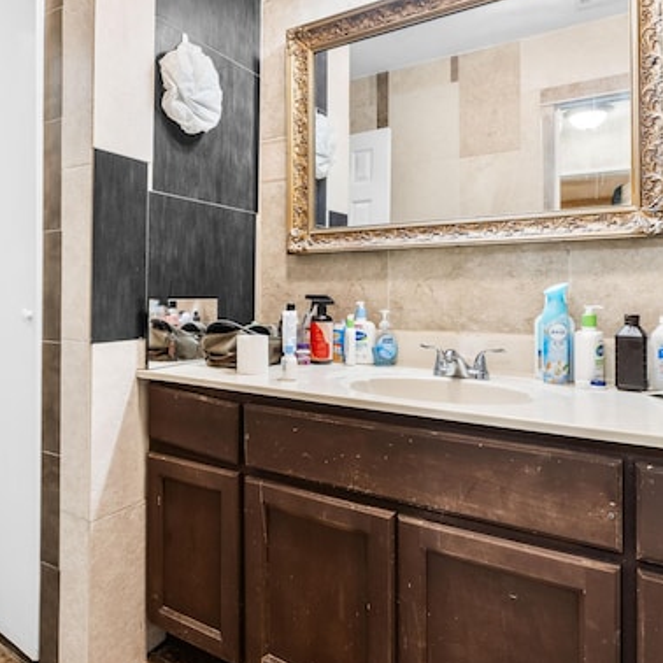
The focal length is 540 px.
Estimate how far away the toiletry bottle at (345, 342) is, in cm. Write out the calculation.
Endpoints: (347, 315), (348, 364)
Actual size ≈ 15.1 cm
Apparent size = √((348 − 347)² + (364 − 315)²) = 49 px
Depth = focal length × actual size ÷ apparent size = 540 × 15.1 ÷ 49 = 166.4 cm
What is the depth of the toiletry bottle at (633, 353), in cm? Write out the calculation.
Endpoints: (631, 314), (630, 391)
Actual size ≈ 18.1 cm
Apparent size = √((631 − 630)² + (391 − 314)²) = 77 px
Depth = focal length × actual size ÷ apparent size = 540 × 18.1 ÷ 77 = 126.9 cm
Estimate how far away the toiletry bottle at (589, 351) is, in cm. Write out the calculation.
Endpoints: (589, 306), (589, 386)
Actual size ≈ 19.8 cm
Apparent size = 386 − 306 = 80 px
Depth = focal length × actual size ÷ apparent size = 540 × 19.8 ÷ 80 = 133.7 cm
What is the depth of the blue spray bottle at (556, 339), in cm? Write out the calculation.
Endpoints: (554, 285), (554, 383)
Actual size ≈ 25.2 cm
Apparent size = 383 − 285 = 98 px
Depth = focal length × actual size ÷ apparent size = 540 × 25.2 ÷ 98 = 138.9 cm
